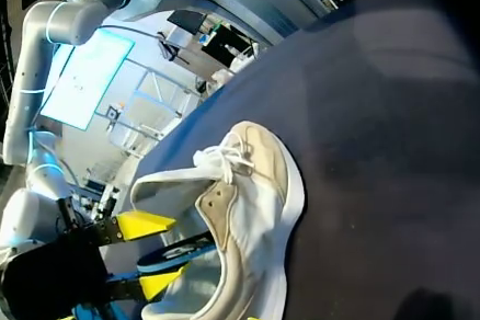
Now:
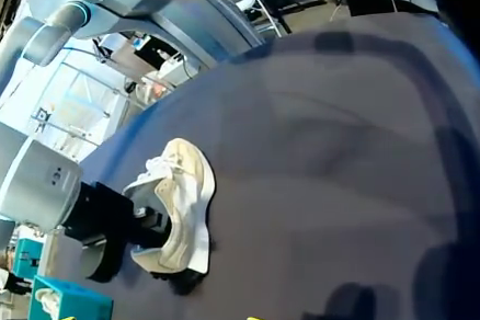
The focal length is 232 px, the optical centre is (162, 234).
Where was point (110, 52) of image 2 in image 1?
[176, 49]
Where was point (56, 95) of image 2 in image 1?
[124, 93]
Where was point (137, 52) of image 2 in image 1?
[204, 48]
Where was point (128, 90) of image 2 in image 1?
[200, 89]
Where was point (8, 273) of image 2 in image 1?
hidden
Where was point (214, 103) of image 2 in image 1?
[294, 76]
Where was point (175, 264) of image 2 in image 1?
out of view
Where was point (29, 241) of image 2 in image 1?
hidden
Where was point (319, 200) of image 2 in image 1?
out of view
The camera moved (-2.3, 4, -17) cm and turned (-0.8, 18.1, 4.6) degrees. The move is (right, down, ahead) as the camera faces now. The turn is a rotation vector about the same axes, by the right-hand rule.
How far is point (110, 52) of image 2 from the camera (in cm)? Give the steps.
Match in image 1: (176, 49)
Lens distortion: too large to triangulate
Depth by eye ≈ 241.8 cm
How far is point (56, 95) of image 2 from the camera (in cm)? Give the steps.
Match in image 1: (124, 93)
Lens distortion: too large to triangulate
Depth by eye ≈ 302.7 cm
